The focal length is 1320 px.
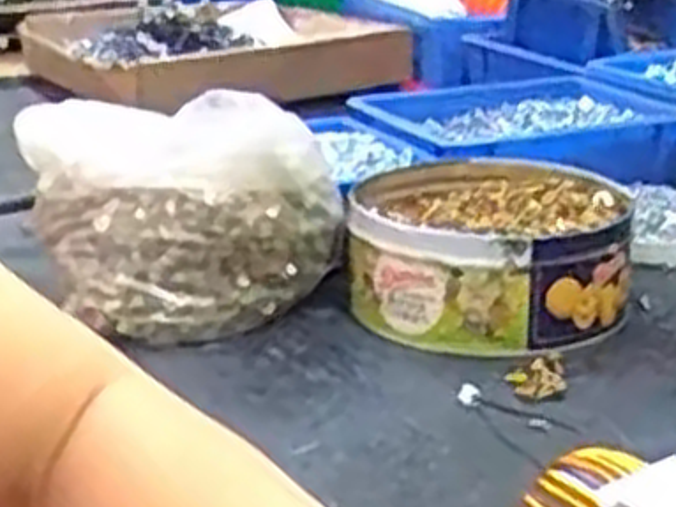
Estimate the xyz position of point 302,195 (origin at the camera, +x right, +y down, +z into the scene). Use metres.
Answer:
(-0.017, -0.030, 0.687)

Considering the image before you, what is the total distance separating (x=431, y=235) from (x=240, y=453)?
11.79 inches

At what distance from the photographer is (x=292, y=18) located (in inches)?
55.74

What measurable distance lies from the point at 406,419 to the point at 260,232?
139 millimetres

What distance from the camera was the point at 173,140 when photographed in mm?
709

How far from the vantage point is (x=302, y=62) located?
4.083ft

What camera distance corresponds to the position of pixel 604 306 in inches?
25.99

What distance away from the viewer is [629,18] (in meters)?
1.10

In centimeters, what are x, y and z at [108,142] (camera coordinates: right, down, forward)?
(-11.7, -5.8, 70.4)

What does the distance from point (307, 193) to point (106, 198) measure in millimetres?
102

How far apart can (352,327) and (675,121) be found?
32.5 cm

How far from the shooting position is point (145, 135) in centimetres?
70.5

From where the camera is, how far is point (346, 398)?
24.00 inches

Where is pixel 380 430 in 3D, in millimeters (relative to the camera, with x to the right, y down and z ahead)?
(19, 77, 576)

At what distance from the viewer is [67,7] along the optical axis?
54.46 inches

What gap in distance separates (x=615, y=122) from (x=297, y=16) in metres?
0.56

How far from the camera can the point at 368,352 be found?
65.7 centimetres
